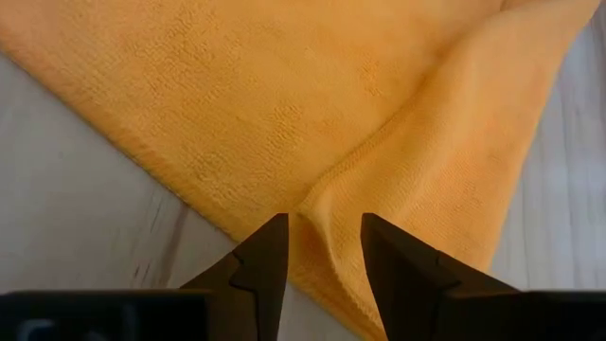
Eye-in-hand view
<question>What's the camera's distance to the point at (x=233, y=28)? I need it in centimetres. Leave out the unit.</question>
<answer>12.8</answer>
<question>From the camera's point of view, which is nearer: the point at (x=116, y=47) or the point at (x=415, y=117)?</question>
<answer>point at (x=116, y=47)</answer>
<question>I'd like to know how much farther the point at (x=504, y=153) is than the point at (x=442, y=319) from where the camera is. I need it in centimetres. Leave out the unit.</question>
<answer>12.9</answer>
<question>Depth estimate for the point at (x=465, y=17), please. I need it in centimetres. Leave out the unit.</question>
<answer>20.7</answer>
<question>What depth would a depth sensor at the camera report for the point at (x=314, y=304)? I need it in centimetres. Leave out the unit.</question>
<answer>12.2</answer>
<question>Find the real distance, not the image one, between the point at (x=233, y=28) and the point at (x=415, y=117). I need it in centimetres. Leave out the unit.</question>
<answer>10.1</answer>
